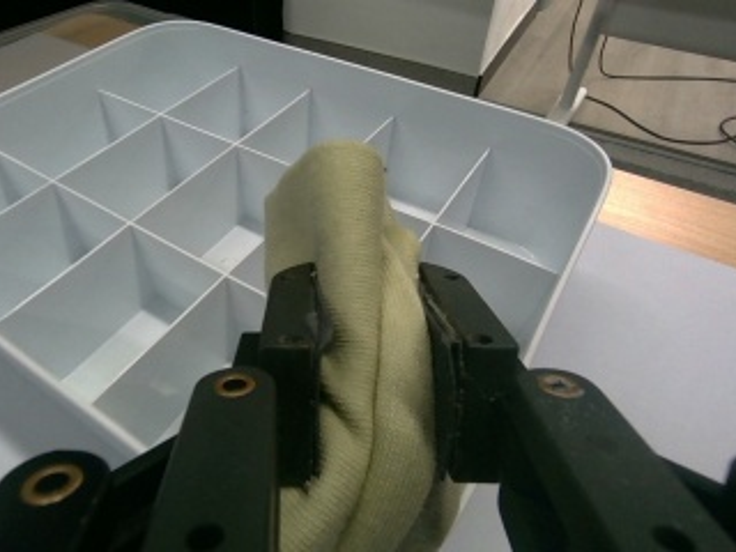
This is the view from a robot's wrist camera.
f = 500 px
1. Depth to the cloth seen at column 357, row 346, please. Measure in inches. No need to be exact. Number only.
3
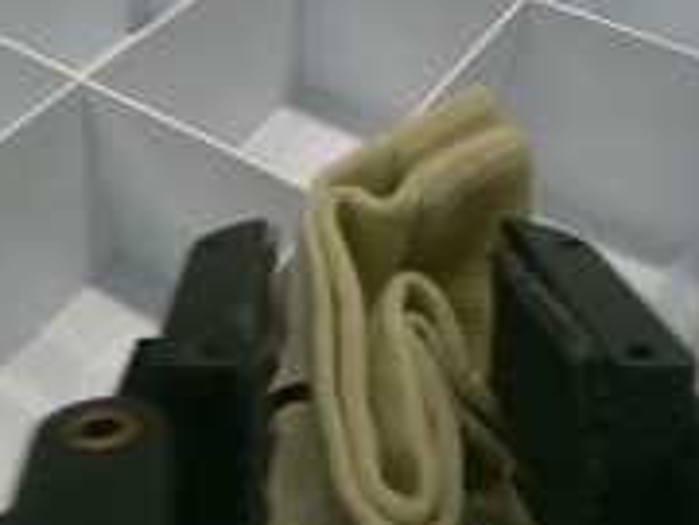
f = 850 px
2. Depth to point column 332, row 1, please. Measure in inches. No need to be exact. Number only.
9
